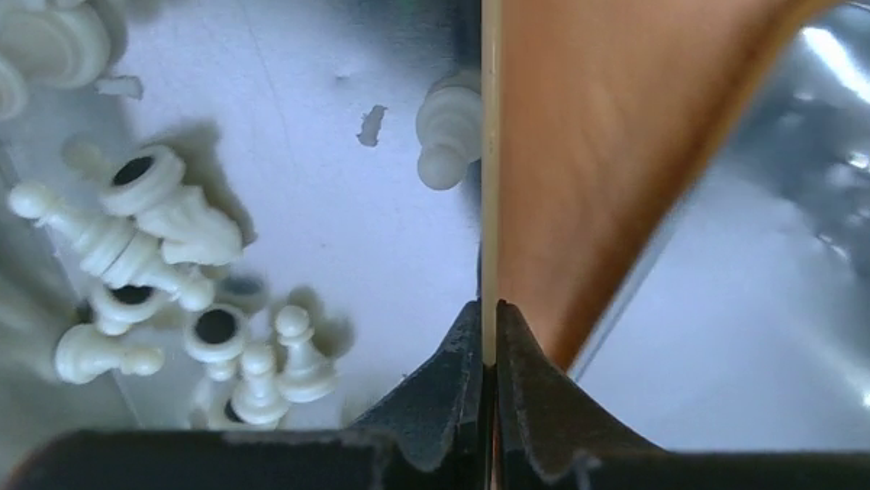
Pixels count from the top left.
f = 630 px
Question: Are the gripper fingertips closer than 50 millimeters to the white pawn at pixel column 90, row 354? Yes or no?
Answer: no

